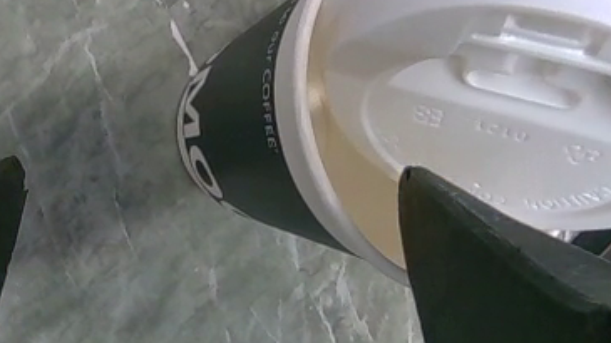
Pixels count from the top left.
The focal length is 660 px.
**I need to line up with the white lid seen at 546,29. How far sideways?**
Right: 5.6cm.

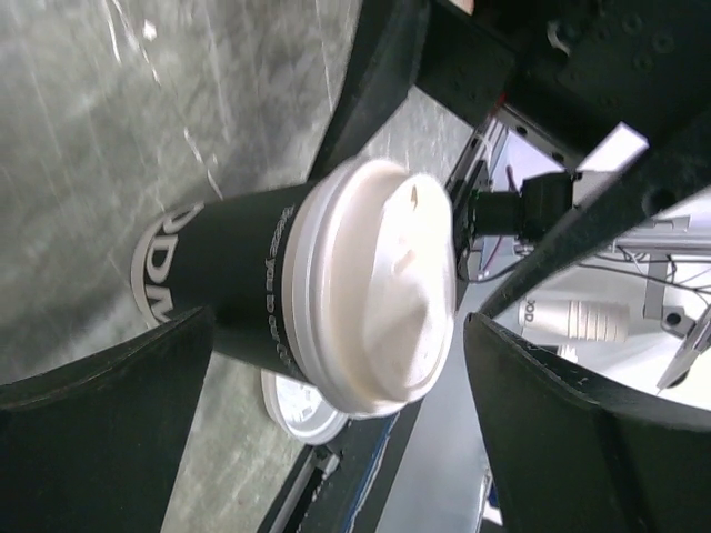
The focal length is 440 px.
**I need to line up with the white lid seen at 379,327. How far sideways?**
Right: 1.4cm.

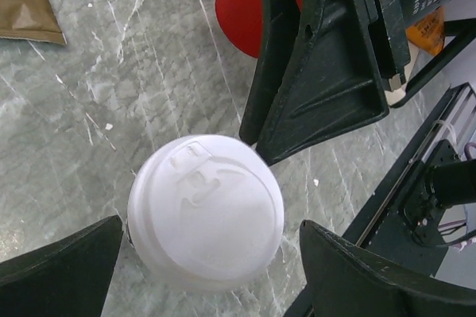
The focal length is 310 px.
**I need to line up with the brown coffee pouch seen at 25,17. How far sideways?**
Left: 15.4cm.

